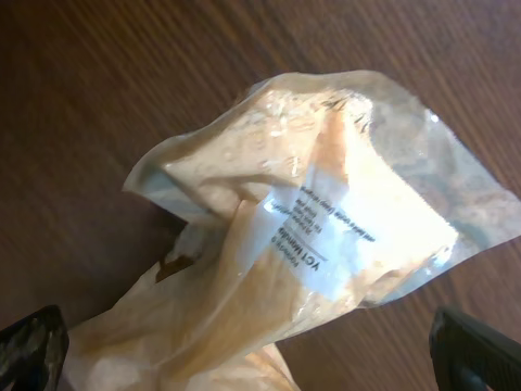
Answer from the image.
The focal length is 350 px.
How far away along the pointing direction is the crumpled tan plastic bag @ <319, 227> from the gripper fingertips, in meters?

0.024 meters.

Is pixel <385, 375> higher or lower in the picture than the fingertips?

Lower.

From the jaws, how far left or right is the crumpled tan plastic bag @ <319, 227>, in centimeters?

2.1 centimeters right.

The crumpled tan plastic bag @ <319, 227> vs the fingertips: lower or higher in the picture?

Higher.

